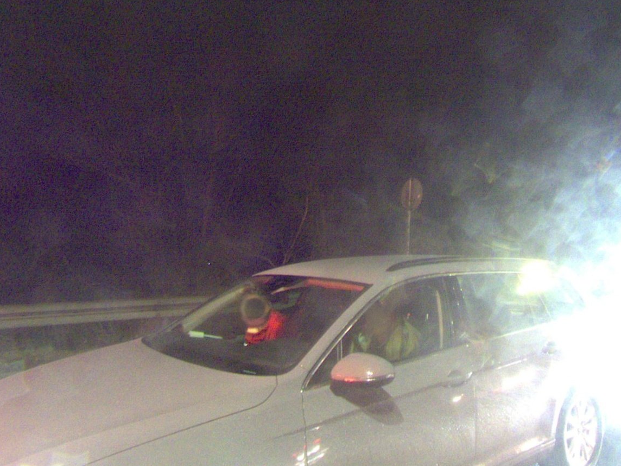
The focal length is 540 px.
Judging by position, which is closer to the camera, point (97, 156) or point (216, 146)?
point (97, 156)

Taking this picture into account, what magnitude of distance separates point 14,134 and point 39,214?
4.79 m

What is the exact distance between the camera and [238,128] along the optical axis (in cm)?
1697

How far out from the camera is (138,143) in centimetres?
1686

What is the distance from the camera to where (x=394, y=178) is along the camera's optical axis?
23320mm

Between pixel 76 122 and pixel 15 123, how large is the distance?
8.42ft

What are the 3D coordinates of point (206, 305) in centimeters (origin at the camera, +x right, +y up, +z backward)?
(-70, -47, -362)

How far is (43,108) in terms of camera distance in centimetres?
1443

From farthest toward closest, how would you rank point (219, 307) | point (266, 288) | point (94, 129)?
1. point (94, 129)
2. point (219, 307)
3. point (266, 288)

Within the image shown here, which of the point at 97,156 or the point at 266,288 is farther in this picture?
the point at 97,156

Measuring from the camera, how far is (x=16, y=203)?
15926 mm

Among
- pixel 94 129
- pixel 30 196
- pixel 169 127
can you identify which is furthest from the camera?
pixel 169 127

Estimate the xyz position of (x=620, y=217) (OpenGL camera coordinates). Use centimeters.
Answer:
(1774, 83, -3026)

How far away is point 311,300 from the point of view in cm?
358

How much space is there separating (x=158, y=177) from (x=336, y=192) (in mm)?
6133

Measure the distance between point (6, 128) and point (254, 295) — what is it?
45.1 ft

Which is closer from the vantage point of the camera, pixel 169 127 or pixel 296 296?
pixel 296 296

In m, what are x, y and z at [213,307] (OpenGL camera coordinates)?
(-0.64, -0.47, -3.55)

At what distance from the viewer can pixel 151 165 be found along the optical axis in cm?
1772

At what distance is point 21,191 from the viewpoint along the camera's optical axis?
13.5 metres

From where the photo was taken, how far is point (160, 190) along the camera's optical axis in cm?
1673

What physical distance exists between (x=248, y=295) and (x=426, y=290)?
44.5 inches

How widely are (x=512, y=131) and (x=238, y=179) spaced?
14.2 meters
